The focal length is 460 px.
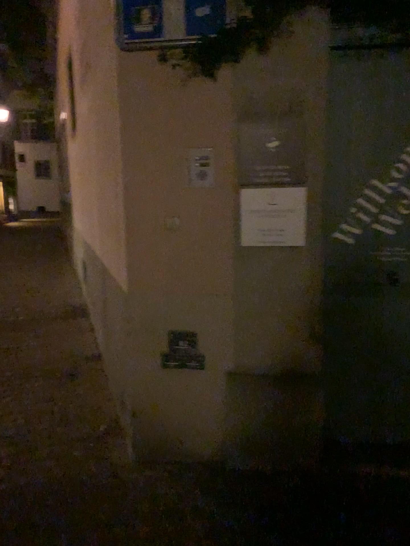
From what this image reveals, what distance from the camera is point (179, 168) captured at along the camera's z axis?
2193 millimetres

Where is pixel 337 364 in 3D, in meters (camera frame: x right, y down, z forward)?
(0.71, 0.52, 2.42)

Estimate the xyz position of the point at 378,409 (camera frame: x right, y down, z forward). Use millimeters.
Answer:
(925, 759, 2428)

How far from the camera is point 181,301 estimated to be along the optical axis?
7.53ft

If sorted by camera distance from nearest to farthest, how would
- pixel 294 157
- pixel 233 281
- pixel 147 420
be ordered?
pixel 294 157, pixel 233 281, pixel 147 420

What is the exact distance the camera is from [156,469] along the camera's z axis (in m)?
2.35

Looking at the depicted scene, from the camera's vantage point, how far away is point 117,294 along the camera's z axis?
2.36m

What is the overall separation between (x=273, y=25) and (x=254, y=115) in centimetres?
39

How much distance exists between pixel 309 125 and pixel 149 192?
0.82 m

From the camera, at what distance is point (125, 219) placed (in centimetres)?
227

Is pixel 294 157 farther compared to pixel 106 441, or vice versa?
pixel 106 441

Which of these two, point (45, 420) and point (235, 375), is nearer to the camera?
point (235, 375)

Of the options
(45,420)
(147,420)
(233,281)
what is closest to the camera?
(233,281)

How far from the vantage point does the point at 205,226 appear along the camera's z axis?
222 cm

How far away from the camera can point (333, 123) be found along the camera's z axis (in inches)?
87.8

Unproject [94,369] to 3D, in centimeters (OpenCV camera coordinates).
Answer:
(-89, 82, 367)

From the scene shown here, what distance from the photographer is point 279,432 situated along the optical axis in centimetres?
228

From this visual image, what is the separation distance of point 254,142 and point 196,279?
709 mm

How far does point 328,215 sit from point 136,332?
3.77 feet

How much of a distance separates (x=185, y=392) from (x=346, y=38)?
1916mm

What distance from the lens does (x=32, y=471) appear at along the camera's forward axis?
2.39 meters

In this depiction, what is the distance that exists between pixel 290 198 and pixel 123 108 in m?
0.89

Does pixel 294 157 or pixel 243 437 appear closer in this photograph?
pixel 294 157
